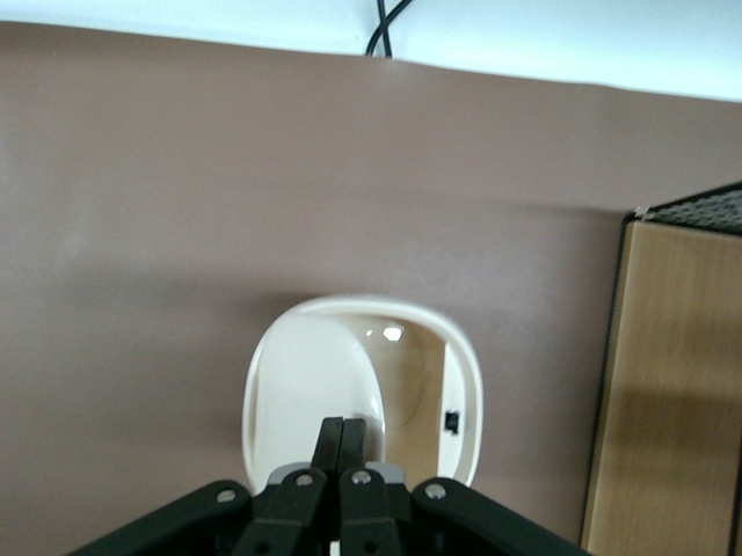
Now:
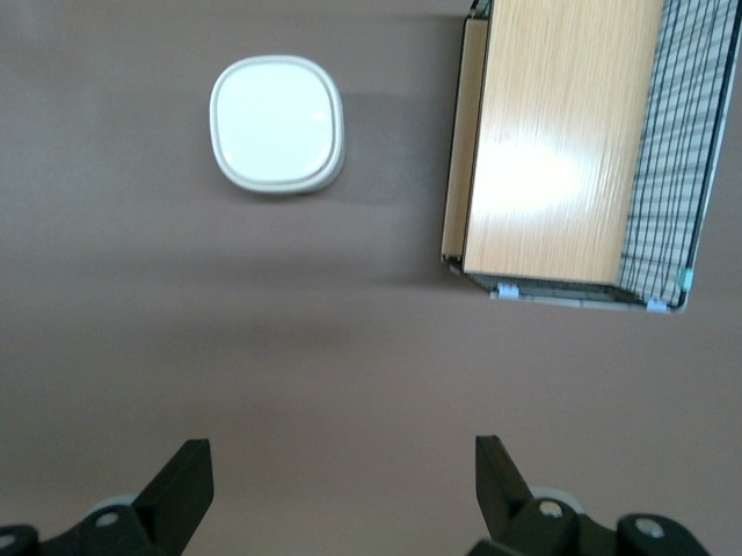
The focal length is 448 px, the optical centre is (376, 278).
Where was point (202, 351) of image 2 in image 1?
out of view
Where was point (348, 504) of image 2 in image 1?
out of view
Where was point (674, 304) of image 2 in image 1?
out of view
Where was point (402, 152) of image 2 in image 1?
[525, 399]
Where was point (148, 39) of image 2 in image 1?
[163, 212]
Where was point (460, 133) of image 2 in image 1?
[619, 383]
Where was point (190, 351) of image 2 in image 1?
out of view
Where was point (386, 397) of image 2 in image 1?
out of view
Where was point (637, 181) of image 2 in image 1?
out of view
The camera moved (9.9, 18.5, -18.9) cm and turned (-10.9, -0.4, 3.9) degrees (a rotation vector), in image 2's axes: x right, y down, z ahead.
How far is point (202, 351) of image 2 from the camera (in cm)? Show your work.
Match in image 1: out of view, so can't triangulate
Depth by eye ≈ 61.6 cm
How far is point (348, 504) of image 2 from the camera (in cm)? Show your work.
Match in image 1: out of view, so can't triangulate
Depth by eye ≈ 65.0 cm
